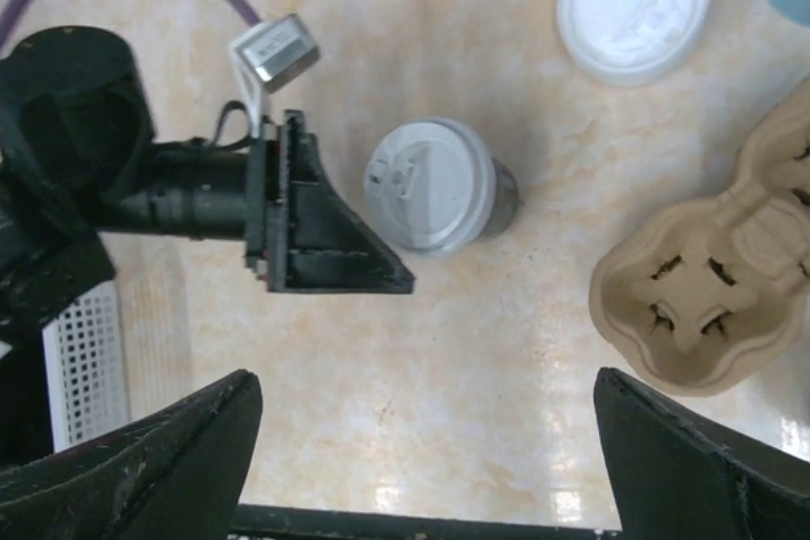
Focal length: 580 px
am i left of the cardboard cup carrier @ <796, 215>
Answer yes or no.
yes
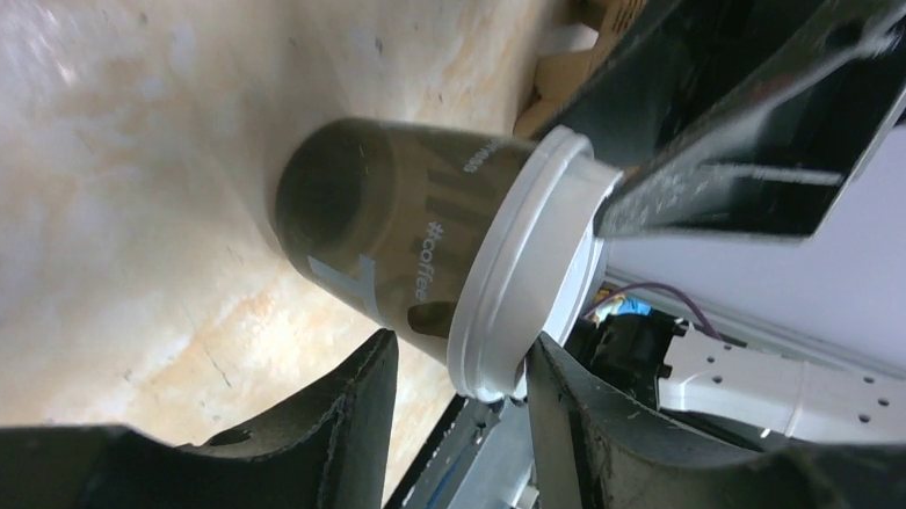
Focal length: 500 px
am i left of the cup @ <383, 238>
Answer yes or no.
no
